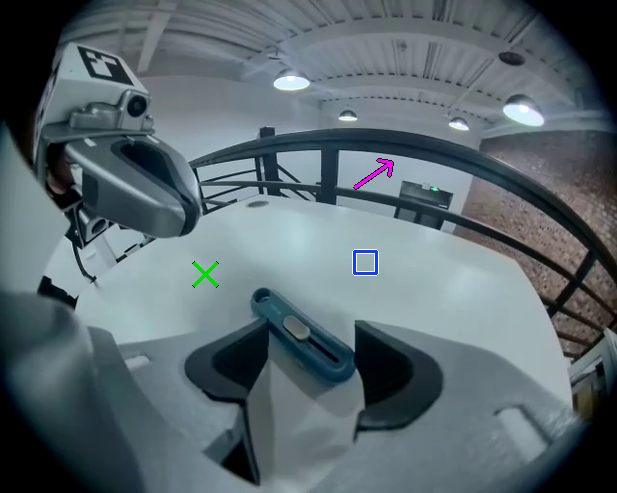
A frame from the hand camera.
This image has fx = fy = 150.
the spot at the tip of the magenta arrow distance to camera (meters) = 4.02
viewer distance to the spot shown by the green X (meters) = 0.17
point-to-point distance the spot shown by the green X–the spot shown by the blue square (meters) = 0.22
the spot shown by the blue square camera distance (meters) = 0.19
